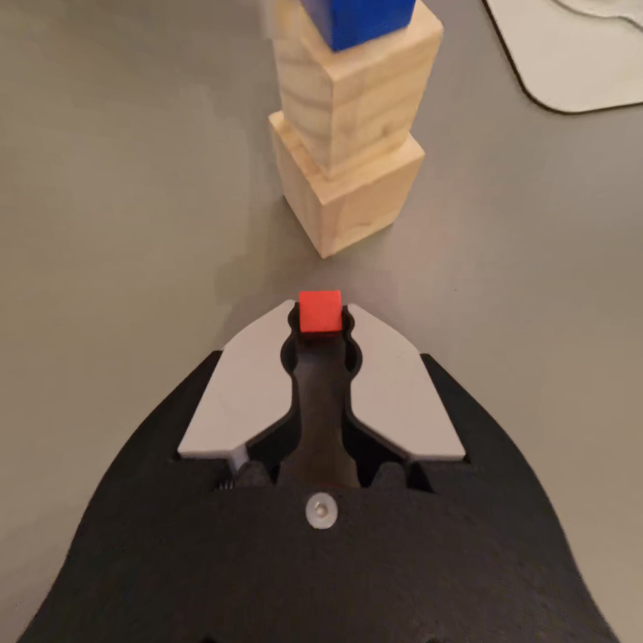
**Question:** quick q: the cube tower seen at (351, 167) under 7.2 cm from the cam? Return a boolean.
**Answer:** false

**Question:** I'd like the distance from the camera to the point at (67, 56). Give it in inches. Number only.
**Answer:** 7.5

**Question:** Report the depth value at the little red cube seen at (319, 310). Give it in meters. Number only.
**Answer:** 0.127

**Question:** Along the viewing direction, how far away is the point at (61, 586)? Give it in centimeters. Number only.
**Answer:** 4.4

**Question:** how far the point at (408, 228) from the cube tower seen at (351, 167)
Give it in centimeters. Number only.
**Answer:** 6.7

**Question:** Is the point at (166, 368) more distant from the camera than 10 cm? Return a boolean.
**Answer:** true

